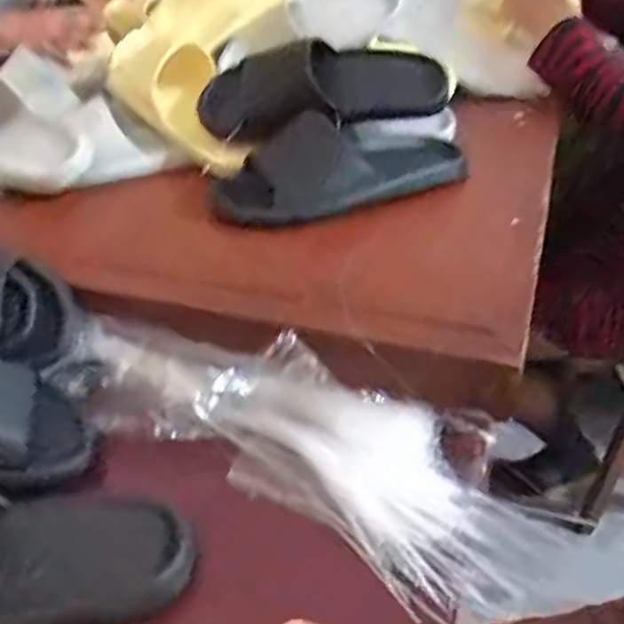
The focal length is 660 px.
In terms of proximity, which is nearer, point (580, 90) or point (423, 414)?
point (423, 414)

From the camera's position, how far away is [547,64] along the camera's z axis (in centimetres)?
104.1

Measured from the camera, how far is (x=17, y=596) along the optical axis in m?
0.448

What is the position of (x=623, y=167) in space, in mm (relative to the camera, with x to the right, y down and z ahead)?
(516, -240, 1085)

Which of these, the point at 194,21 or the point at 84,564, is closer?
the point at 84,564

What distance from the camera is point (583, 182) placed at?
114.6cm

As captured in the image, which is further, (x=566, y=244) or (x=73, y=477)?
(x=566, y=244)

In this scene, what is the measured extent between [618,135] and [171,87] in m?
0.716

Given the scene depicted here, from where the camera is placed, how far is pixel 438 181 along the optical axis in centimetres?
73.6

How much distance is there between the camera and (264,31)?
84.2 centimetres

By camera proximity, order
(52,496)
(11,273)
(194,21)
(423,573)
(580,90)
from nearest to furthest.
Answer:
(423,573), (52,496), (11,273), (194,21), (580,90)

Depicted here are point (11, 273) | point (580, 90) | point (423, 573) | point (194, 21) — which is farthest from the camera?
point (580, 90)

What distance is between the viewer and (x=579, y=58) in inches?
38.66

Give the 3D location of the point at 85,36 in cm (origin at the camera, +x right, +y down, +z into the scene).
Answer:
(-38.2, -46.4, 112.6)

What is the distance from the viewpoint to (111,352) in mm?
589

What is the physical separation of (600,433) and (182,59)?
46.11 inches

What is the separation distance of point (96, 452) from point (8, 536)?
0.269 ft

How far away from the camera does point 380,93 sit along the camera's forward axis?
0.749 metres

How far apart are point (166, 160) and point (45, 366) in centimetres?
32.7

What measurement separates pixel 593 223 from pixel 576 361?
0.358m

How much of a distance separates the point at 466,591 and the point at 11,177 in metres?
0.631

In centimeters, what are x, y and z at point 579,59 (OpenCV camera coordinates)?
(40.1, -38.0, 98.6)

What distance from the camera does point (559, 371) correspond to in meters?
1.445
